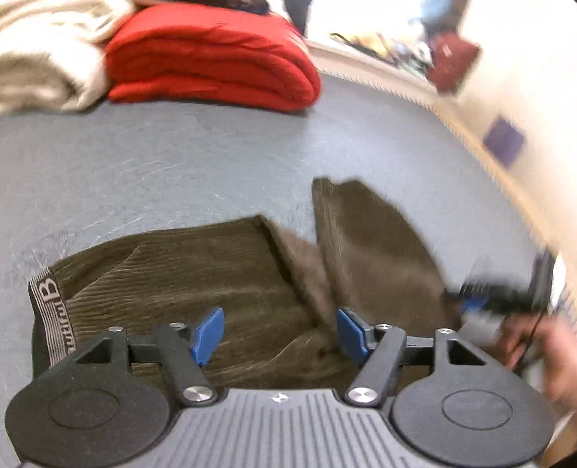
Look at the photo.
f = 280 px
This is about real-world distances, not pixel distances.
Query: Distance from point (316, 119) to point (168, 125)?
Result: My estimate is 432mm.
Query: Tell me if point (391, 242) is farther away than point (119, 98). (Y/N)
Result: N
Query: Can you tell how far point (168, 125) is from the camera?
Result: Somewhere near 607mm.
